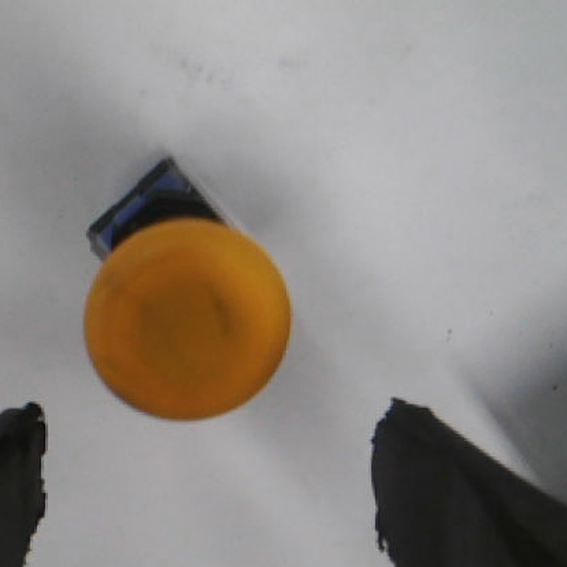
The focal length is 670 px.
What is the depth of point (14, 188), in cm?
18.2
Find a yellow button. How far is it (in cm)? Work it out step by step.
Location: (189, 308)
Endpoints: (97, 275), (277, 365)
Span in the image = √((277 − 97)² + (365 − 275)²) = 201 px
True span ≈ 3.7 cm
Distance from the camera = focal length × true span / span in the image = 670 × 3.7 / 201 = 12.3 cm
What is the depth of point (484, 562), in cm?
8.5
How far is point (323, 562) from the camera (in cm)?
23.1
